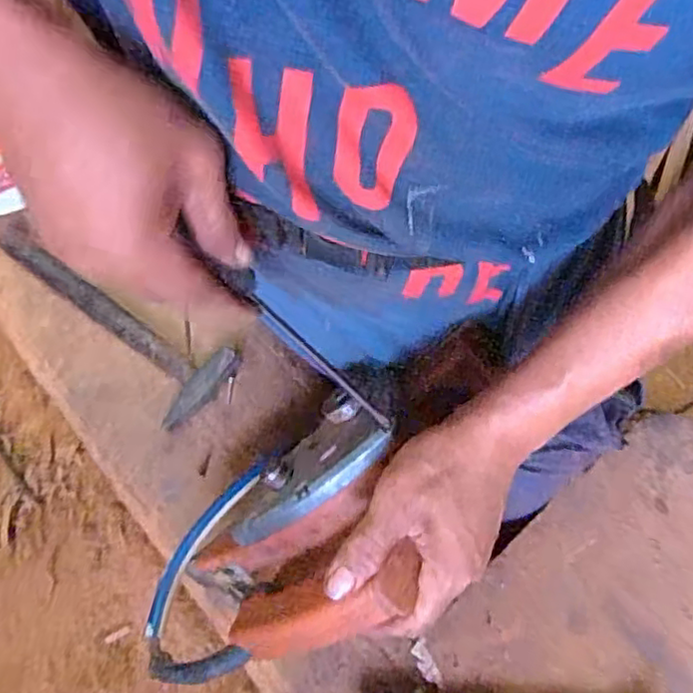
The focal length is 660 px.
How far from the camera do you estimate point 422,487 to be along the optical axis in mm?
381

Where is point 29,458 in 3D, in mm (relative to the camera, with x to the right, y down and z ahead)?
(-340, 121, 787)

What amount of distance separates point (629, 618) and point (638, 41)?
443 millimetres

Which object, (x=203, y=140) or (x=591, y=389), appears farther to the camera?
(x=591, y=389)

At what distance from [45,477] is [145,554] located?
0.542 feet

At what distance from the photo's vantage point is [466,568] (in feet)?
1.221

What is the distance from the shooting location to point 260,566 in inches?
18.46

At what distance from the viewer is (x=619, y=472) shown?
1.755 ft

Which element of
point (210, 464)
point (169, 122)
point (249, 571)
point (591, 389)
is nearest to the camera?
point (169, 122)

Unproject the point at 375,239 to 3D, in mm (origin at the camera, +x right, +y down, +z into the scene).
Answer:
(17, -55, 333)

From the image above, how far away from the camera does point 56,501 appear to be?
752 mm

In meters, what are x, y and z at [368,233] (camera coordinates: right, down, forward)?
(0.013, -0.057, 0.330)

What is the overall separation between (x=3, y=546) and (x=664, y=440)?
672 millimetres

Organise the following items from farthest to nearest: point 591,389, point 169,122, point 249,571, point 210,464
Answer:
1. point 210,464
2. point 249,571
3. point 591,389
4. point 169,122

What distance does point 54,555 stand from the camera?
0.731m

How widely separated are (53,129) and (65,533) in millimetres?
550

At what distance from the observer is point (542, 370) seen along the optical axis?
0.364 metres

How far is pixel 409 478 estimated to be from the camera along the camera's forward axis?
38.3cm

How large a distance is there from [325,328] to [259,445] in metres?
0.182

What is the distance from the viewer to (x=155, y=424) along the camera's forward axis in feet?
2.093

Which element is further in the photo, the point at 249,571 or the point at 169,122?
the point at 249,571

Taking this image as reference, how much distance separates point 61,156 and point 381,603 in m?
0.279
